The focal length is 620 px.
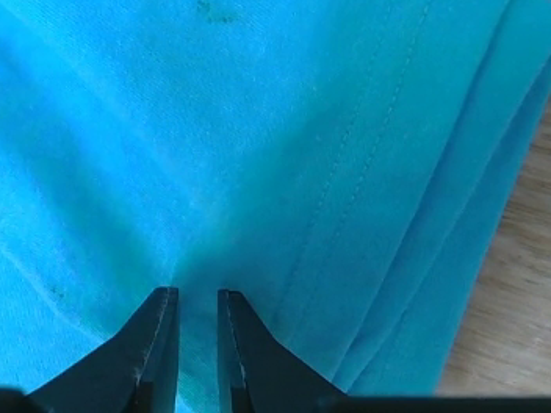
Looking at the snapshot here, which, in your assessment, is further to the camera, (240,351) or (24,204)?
(24,204)

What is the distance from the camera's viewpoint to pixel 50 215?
0.149 metres

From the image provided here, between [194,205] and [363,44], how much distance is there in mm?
51

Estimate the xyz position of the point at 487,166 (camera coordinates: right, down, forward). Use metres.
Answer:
(0.043, -0.008, 0.130)

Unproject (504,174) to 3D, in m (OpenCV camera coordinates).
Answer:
(0.046, -0.006, 0.130)

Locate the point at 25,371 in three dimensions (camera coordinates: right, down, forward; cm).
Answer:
(-7.5, 5.0, 17.5)

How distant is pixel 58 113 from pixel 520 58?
10.4cm

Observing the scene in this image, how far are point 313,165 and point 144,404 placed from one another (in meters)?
0.072

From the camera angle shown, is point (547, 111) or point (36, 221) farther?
point (36, 221)

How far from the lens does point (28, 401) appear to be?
0.037 metres

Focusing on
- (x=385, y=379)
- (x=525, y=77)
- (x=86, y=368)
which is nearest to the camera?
(x=86, y=368)

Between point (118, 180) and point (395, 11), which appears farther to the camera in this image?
point (118, 180)

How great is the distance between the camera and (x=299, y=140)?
0.444ft

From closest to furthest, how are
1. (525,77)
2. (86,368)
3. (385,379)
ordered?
(86,368)
(525,77)
(385,379)

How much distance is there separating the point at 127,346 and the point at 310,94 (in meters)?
0.066

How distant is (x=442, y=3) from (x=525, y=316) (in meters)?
0.068

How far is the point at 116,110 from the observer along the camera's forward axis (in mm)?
143

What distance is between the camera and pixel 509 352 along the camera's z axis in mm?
140

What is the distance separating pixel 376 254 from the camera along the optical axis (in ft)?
0.448

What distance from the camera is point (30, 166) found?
149 mm

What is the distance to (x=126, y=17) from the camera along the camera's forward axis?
0.137 m

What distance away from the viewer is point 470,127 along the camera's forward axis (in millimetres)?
127

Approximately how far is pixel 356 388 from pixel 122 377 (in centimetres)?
7.5
